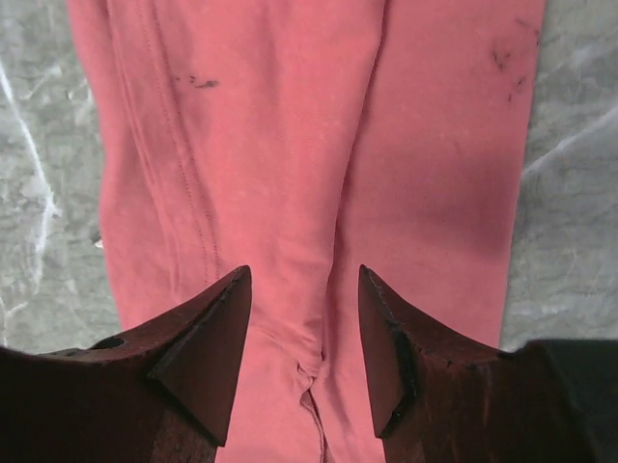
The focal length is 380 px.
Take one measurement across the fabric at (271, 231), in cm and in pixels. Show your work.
Real size ≈ 23.4 cm
Endpoints: (101, 231), (511, 231)
Apparent size = 511 − 101 = 410 px
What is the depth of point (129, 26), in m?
0.193
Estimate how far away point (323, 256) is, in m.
0.202
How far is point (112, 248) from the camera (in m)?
0.238
